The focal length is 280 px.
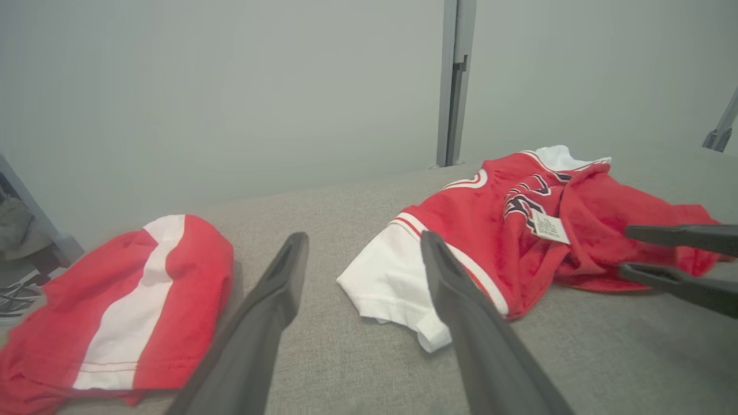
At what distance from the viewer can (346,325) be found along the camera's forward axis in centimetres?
21.2

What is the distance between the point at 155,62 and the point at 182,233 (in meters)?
0.47

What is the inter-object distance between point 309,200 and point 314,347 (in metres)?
0.22

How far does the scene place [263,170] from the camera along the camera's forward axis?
663mm

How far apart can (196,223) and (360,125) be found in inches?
18.75

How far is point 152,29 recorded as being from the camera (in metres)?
0.48

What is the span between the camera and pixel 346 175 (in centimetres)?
71.1

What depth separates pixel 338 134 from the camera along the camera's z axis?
65.8 cm

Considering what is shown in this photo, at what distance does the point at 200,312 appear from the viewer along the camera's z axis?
0.19 meters

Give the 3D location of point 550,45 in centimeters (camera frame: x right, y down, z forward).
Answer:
(43.0, -41.7, 65.3)

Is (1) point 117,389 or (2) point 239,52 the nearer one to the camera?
(1) point 117,389

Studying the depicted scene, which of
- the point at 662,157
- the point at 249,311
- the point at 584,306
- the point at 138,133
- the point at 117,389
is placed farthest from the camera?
the point at 138,133

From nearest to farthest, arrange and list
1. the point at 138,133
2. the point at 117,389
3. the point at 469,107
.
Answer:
the point at 117,389 < the point at 138,133 < the point at 469,107

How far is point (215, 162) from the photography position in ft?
2.06

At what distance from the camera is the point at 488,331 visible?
66mm

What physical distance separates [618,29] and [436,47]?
0.48m

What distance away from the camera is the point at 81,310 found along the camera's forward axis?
0.624 ft

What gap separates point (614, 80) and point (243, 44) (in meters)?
0.93

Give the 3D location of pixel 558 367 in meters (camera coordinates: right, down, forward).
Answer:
(0.124, 0.097, 0.180)

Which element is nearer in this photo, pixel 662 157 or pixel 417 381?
pixel 417 381

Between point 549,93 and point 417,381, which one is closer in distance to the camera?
point 417,381

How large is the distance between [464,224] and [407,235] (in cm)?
5.4

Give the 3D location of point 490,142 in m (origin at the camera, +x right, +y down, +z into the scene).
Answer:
(0.325, -0.209, 0.759)
